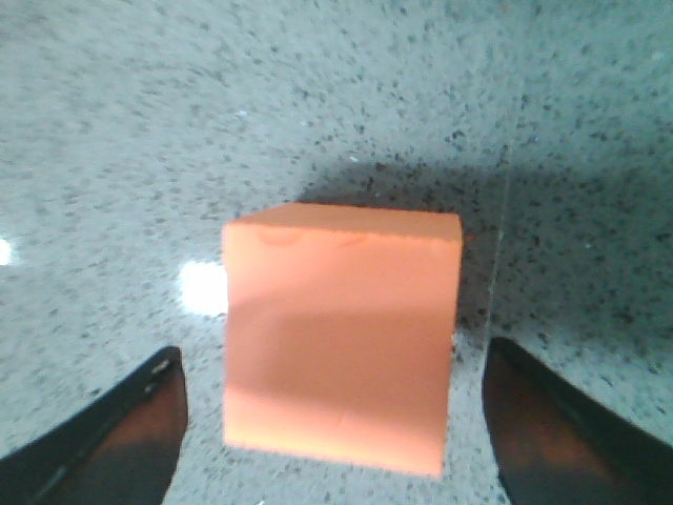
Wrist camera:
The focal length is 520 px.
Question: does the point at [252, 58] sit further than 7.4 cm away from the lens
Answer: yes

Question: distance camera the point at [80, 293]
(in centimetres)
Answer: ~21.1 cm

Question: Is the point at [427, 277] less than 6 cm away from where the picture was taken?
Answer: no

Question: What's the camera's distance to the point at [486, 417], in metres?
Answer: ~0.116 m

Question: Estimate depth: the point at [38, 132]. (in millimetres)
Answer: ~204 mm

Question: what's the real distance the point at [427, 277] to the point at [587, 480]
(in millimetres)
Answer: ~56 mm

